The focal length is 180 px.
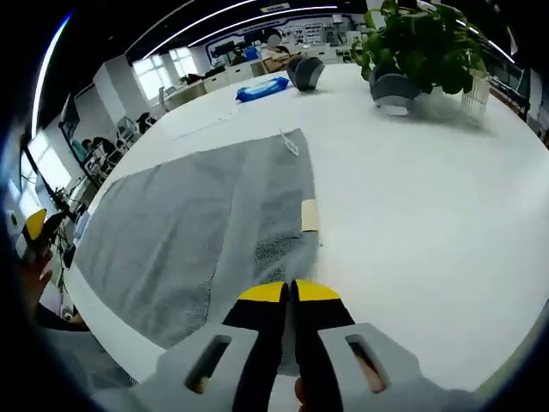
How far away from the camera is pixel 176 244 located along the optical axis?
199 millimetres

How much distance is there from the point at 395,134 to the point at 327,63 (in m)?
2.478

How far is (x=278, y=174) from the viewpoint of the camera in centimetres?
23.8

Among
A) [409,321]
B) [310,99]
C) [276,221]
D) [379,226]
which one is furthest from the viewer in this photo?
[310,99]

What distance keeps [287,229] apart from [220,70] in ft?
9.997

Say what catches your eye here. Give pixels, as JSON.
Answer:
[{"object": "green plant", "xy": [416, 39]}]

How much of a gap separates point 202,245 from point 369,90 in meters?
0.529

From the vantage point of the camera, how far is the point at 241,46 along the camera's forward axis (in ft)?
12.974

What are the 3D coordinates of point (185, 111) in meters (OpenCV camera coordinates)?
(-0.488, -0.444, 0.726)

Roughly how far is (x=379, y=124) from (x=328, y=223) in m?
0.227

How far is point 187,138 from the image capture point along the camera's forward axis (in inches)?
16.95

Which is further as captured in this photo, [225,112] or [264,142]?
[225,112]

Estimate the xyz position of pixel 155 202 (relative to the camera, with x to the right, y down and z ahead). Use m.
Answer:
(-0.234, 0.003, 0.272)

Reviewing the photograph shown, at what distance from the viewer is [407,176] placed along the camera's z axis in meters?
0.187

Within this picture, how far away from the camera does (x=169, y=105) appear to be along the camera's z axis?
239.8cm

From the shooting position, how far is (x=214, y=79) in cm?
214.8

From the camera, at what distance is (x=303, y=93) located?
44.2cm

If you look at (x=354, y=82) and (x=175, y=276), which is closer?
(x=175, y=276)
